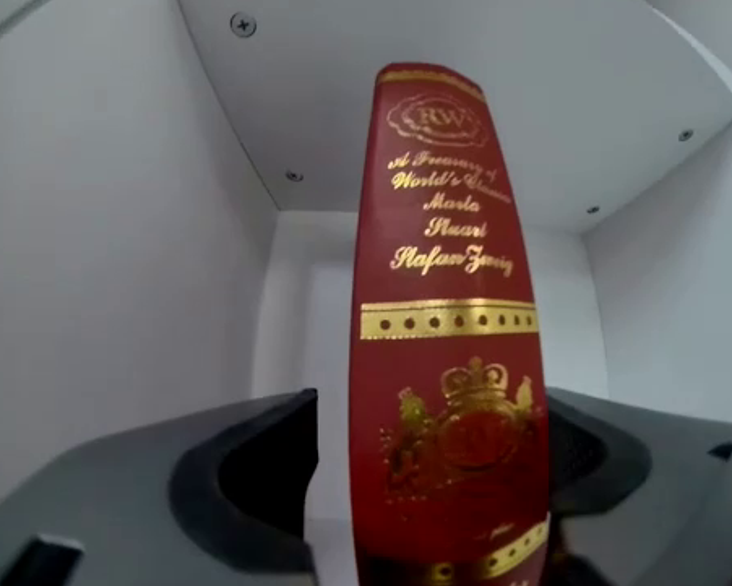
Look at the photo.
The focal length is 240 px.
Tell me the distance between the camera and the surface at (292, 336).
about 22.6 cm
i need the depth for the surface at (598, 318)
about 21.1 cm
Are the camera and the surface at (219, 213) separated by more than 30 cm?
no
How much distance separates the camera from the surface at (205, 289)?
about 15.4 cm
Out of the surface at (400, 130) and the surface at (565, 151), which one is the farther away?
the surface at (565, 151)
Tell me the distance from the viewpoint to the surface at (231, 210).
about 17.2 cm
